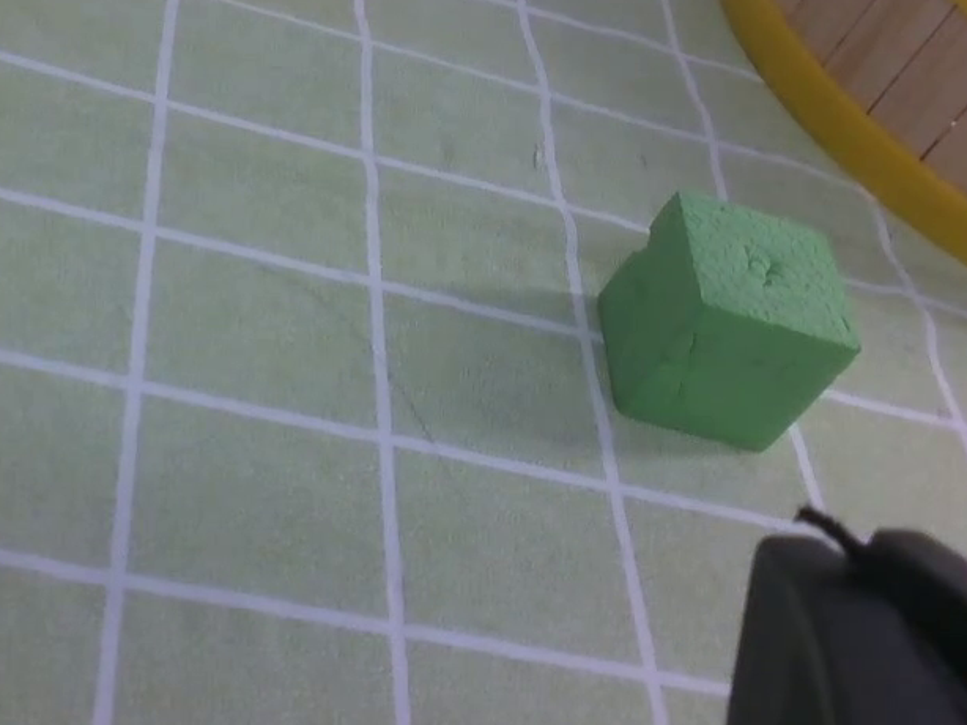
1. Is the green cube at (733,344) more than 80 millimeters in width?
no
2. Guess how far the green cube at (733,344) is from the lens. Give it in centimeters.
26.7 centimeters
